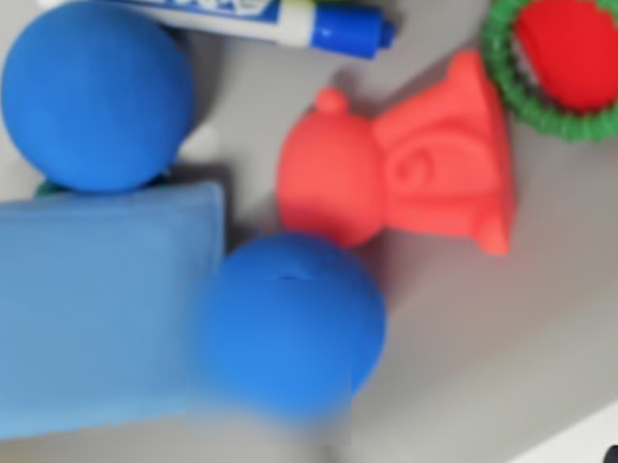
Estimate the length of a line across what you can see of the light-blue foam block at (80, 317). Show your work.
Physical size ≈ 7.5 cm
Endpoints: (71, 195), (89, 424)
Apparent size = √((89 − 71)² + (424 − 195)²) = 230 px
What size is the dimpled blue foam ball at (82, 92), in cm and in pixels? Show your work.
Physical size ≈ 5.9 cm
Endpoints: (8, 55), (181, 141)
Apparent size = √((181 − 8)² + (141 − 55)²) = 193 px
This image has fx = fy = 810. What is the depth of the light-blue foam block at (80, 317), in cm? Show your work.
Depth = focal length × physical size ÷ apparent size = 810 × 7.5 ÷ 230 = 26.4 cm
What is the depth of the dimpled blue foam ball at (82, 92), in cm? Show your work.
Depth = focal length × physical size ÷ apparent size = 810 × 5.9 ÷ 193 = 24.8 cm
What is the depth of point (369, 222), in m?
0.28
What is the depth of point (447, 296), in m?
0.29
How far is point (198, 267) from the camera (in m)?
0.28
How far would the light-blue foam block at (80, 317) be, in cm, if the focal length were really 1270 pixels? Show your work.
Depth = focal length × physical size ÷ apparent size = 1270 × 7.5 ÷ 230 = 41.4 cm
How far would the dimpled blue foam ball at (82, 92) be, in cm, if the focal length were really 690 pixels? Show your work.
Depth = focal length × physical size ÷ apparent size = 690 × 5.9 ÷ 193 = 21.1 cm
